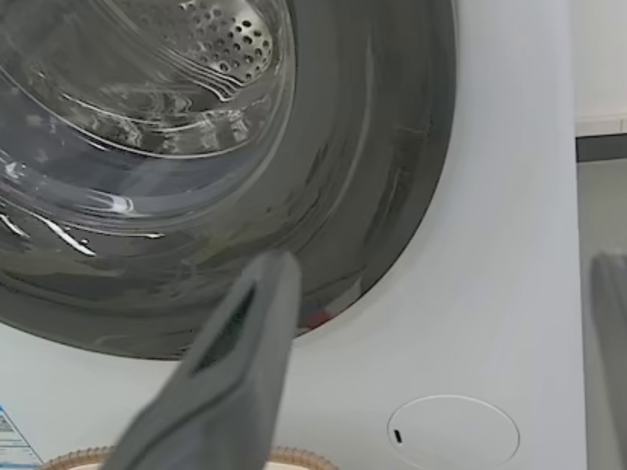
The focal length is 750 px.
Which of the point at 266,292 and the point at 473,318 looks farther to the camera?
the point at 473,318

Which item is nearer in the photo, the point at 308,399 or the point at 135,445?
the point at 135,445

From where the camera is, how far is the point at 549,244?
0.488m

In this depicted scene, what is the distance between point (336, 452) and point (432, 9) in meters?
0.438

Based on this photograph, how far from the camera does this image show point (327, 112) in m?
0.437

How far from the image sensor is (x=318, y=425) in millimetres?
657

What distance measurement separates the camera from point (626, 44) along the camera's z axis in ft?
3.178

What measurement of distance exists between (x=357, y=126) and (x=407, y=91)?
40 millimetres

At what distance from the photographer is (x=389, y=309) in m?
0.555

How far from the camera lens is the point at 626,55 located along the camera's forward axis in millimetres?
978

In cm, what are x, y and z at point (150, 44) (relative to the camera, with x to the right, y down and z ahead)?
(-10.8, -12.8, 52.4)

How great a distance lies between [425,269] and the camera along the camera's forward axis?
1.724 feet

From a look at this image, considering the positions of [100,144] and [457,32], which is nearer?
[457,32]

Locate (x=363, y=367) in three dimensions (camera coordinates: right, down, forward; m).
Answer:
(0.039, 0.106, 0.601)

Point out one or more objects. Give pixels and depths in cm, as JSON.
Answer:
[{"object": "door", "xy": [41, 0], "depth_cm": 52.2}]

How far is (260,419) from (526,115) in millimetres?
380

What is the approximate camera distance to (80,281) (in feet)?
1.849

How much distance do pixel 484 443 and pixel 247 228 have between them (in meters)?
0.292
